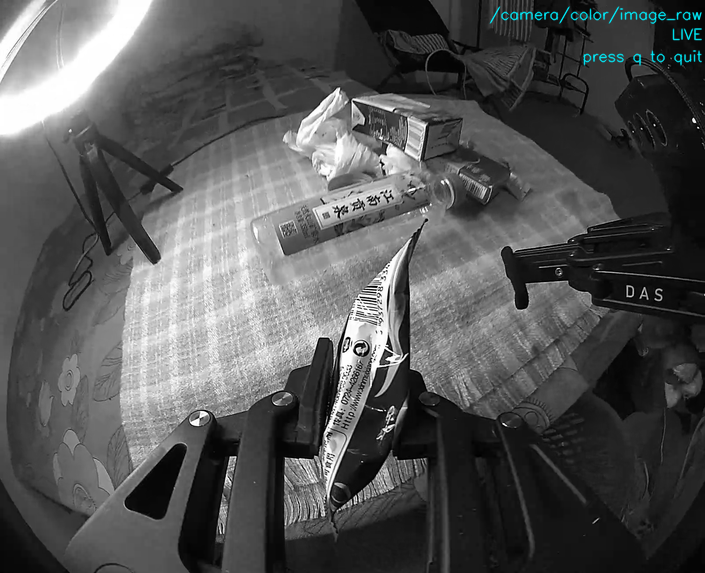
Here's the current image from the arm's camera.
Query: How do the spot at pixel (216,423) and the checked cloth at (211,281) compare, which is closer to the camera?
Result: The spot at pixel (216,423) is closer to the camera.
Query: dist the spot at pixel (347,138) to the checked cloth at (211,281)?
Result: Straight line: 19.6 centimeters.
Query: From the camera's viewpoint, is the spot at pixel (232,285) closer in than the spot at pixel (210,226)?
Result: yes
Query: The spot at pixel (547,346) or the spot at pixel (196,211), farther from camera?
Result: The spot at pixel (196,211) is the more distant one.
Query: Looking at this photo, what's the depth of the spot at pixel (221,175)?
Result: About 32.1 centimeters.
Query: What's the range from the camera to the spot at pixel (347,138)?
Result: I'd estimate 25.8 centimeters.
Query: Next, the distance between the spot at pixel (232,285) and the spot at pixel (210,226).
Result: My estimate is 9.3 centimeters.
